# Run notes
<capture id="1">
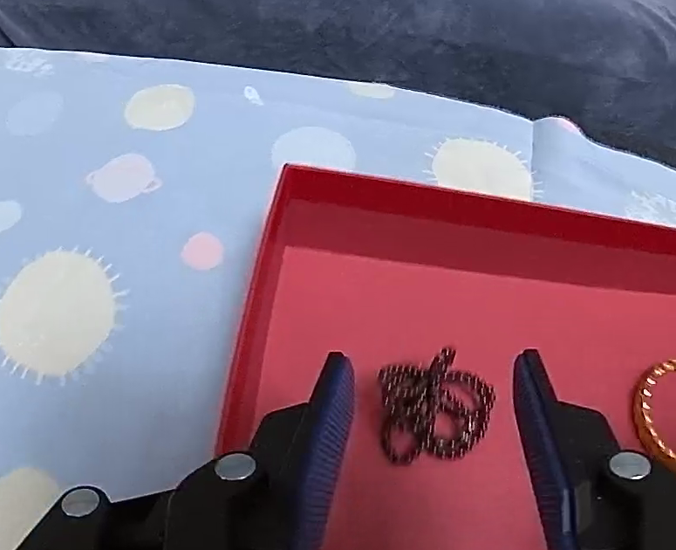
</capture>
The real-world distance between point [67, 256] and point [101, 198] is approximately 38mm.
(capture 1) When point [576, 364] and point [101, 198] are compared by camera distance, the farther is point [101, 198].
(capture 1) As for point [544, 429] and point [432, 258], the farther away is point [432, 258].
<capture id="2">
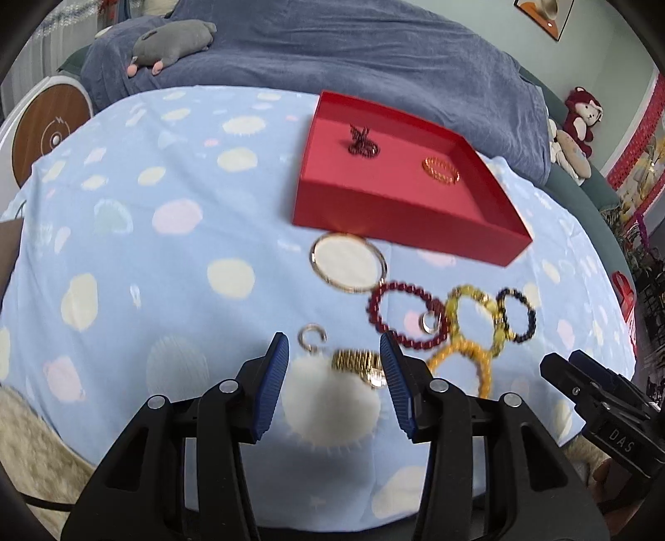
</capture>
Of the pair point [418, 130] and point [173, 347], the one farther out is point [418, 130].
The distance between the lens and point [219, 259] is 172mm.
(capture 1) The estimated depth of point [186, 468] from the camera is 180mm.
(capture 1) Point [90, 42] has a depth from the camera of 670mm.
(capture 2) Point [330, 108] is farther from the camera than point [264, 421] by 248mm.
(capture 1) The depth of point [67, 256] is 229mm.
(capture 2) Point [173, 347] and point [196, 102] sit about 408mm from each other.
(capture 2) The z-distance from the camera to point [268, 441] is 114mm.
